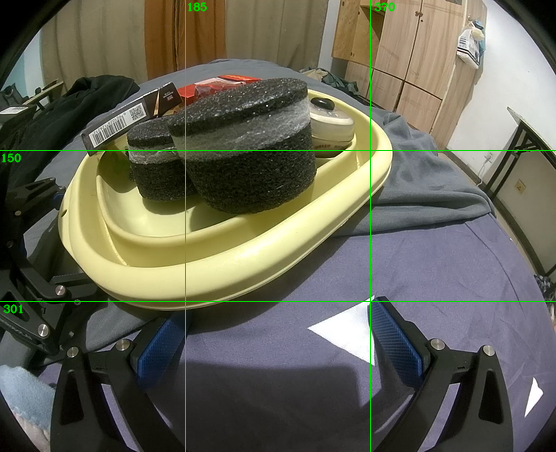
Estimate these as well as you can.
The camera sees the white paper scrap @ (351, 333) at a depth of 0.111 m.
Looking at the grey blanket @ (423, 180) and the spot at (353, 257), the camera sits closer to the spot at (353, 257).
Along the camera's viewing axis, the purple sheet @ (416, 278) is 0.132 m out.
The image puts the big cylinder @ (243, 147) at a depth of 0.077 m.
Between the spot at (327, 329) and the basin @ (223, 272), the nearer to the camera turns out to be the basin @ (223, 272).
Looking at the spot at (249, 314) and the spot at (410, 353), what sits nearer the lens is the spot at (410, 353).
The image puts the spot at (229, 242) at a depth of 0.097 m.
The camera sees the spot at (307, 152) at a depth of 0.092 m.
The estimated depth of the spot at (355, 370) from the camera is 0.098 m.
